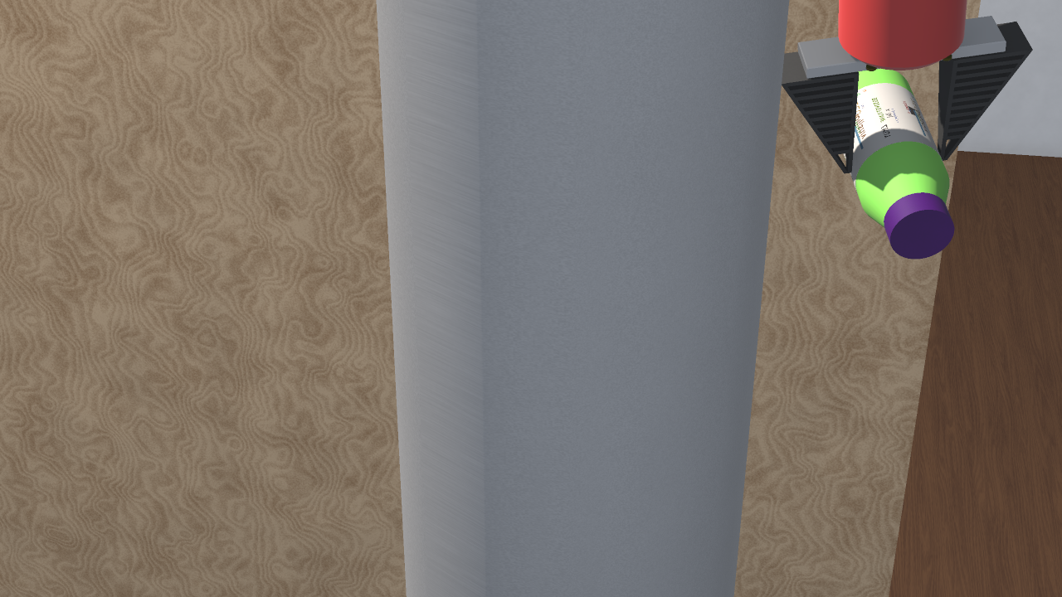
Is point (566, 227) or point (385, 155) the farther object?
point (385, 155)

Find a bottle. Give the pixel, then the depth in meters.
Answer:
(899, 167), 0.678 meters

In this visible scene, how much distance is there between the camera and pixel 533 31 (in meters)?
0.227

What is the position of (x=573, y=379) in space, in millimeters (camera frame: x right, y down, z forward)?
(8, 15, 256)

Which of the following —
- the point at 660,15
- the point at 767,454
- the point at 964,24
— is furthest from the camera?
the point at 767,454

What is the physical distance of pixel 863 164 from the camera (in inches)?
27.36

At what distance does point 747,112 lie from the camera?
244 millimetres

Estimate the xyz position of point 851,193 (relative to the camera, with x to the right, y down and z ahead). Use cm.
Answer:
(18.7, -6.1, 83.2)

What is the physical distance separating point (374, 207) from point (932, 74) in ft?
1.134

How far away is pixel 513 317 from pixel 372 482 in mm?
786

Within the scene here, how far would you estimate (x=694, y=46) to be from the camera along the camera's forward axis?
9.09 inches

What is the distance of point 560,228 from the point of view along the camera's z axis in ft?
0.794

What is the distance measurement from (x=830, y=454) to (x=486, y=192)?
0.727 meters

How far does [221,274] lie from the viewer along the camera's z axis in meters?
0.951

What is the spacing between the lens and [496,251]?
0.813ft

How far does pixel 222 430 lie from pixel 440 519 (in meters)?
0.764

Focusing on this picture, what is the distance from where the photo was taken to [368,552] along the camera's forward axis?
3.468 ft

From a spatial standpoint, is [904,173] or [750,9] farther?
[904,173]
